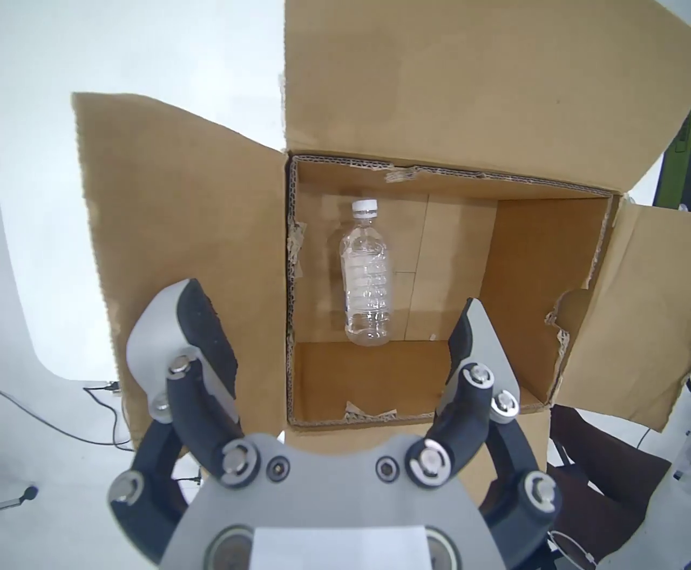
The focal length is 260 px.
The z-distance from the camera to the surface at <495, 29> is 5.1 inches.
The straight-line distance between the surface at <457, 19> and the surface at <495, 29> is 0.9 inches.
Of the surface at <561, 72> and the surface at <71, 244>, the one in front from the camera's view is the surface at <561, 72>.
The distance between the lens and the surface at <63, 332> is 13.1 inches.
The z-distance from the camera to the surface at <457, 19> is 5.0 inches.
Of the surface at <508, 76> and the surface at <480, 171>, the shallower in depth is the surface at <508, 76>.
The distance of the surface at <71, 244> from the surface at <561, 72> is about 20.0 inches.
